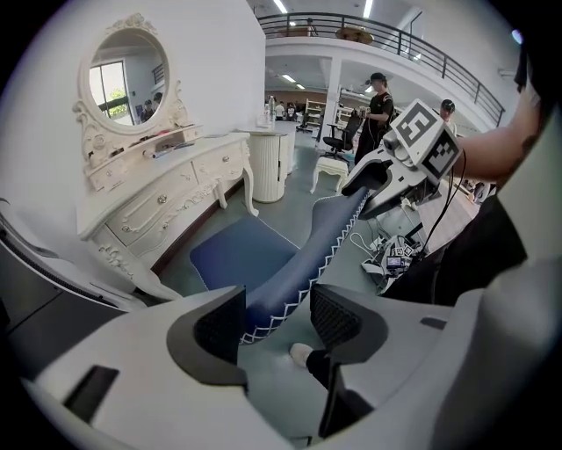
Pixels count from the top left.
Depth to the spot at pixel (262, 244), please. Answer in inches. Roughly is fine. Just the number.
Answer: 23
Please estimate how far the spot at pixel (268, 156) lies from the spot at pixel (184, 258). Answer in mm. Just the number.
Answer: 1126
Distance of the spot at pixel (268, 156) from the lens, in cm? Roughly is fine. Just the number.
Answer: 110
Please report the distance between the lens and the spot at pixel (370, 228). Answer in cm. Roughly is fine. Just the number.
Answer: 129
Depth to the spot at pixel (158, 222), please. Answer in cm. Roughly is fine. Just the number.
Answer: 39
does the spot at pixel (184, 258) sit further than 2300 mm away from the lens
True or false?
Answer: false
